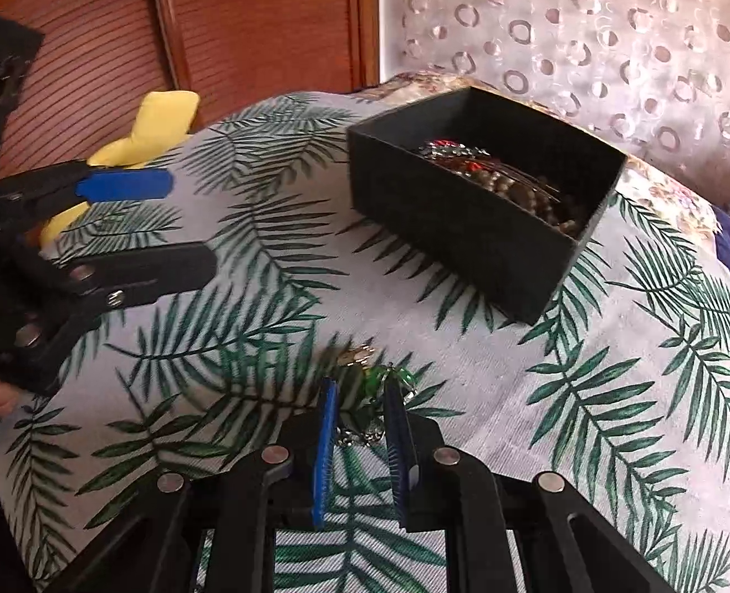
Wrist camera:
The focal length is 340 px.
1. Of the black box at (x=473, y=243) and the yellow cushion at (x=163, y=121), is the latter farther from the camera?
yes
